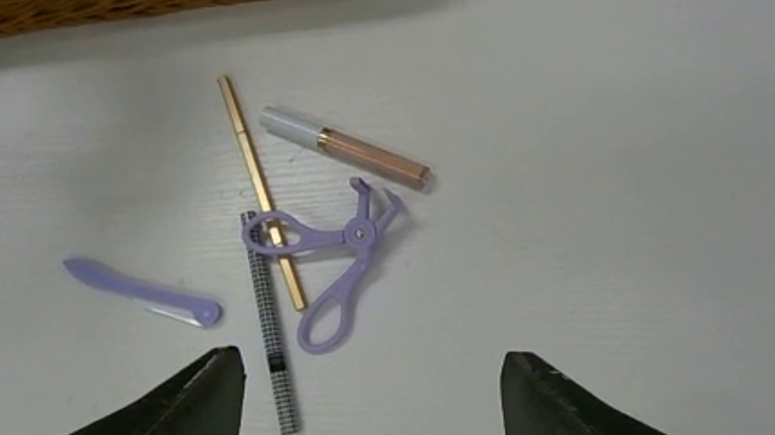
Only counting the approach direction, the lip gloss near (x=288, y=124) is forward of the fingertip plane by 25 cm.
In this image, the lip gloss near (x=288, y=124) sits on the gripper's left.
